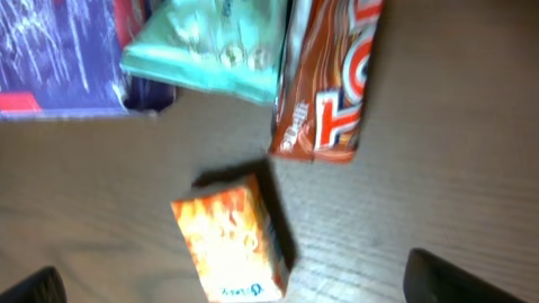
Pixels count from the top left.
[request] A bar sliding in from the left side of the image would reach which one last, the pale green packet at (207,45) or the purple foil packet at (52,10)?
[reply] the pale green packet
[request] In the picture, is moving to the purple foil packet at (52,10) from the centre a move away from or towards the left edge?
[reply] towards
